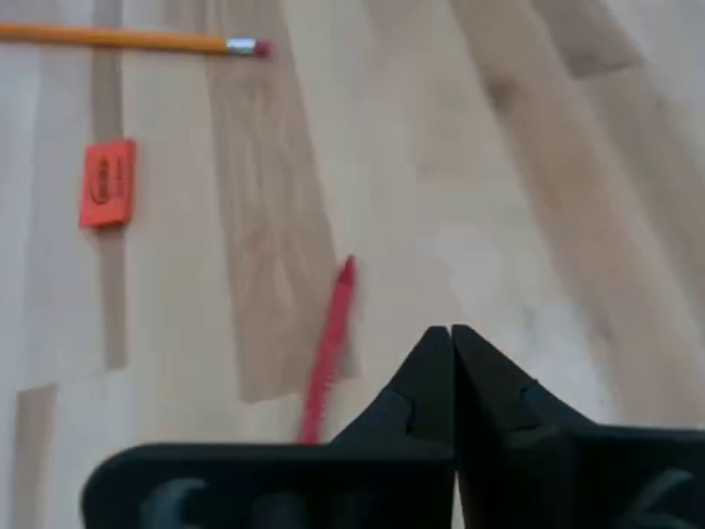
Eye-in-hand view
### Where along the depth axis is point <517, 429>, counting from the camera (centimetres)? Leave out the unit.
6.1

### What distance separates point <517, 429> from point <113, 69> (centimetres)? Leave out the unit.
28.1

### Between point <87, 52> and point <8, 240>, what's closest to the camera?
point <8, 240>

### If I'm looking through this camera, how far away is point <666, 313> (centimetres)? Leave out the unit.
17.5

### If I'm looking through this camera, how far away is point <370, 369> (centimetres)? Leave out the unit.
18.4

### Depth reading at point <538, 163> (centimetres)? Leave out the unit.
20.8

